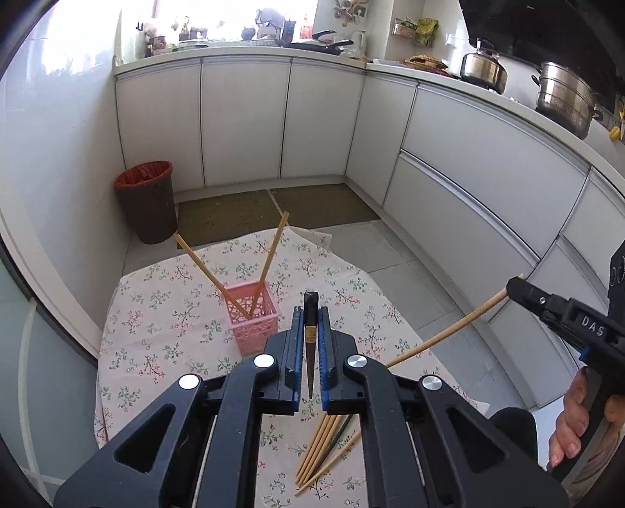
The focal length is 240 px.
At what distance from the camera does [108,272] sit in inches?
24.19

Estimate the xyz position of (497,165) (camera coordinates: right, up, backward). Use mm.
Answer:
(579, 282, -549)

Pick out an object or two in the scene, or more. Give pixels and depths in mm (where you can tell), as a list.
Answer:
- red liner (144,174): 837 mm
- stick (448,331)
- pink basket (254,320): 316 mm
- dark chopstick (310,351)
- floral tablecloth (163,312): 401 mm

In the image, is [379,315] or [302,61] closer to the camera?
[379,315]

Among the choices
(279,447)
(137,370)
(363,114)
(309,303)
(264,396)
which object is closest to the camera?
(264,396)

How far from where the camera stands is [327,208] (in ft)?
4.097

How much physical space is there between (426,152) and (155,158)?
3.903ft

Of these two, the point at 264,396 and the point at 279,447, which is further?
the point at 279,447

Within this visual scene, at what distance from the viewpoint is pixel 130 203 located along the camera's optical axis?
0.726 metres

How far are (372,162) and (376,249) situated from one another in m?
0.458

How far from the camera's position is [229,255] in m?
0.522

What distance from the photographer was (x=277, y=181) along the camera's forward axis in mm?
1286

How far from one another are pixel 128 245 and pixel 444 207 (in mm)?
1329

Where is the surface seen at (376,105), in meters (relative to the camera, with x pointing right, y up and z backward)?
(0.312, 0.737, -0.987)

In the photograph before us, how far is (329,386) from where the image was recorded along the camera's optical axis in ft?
0.220

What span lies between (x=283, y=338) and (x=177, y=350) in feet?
1.212

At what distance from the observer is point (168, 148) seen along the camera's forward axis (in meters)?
0.882

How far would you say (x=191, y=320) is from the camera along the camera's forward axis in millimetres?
403
